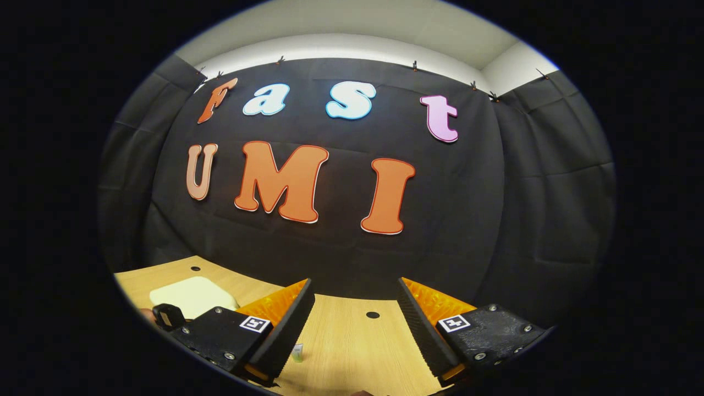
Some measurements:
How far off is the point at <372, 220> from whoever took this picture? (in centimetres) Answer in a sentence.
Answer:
From the viewpoint of this photo, the point at <372, 220> is 62.9 centimeters away.
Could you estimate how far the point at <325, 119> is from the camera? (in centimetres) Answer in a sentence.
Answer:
Seen from the camera, the point at <325, 119> lies at a depth of 62.1 centimeters.
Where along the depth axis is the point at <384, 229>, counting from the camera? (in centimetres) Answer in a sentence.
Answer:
The camera sees the point at <384, 229> at a depth of 63.1 centimeters.
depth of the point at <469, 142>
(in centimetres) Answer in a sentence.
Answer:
From the lens, the point at <469, 142> is about 62.8 centimeters away.
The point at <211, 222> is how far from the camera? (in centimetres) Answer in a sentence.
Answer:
The camera is separated from the point at <211, 222> by 60.5 centimeters.
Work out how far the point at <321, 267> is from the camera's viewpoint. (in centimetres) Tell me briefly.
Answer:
The camera depth at the point at <321, 267> is 64.1 centimeters.
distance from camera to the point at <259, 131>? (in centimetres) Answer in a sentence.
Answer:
The distance between the camera and the point at <259, 131> comes out to 61.1 centimeters.
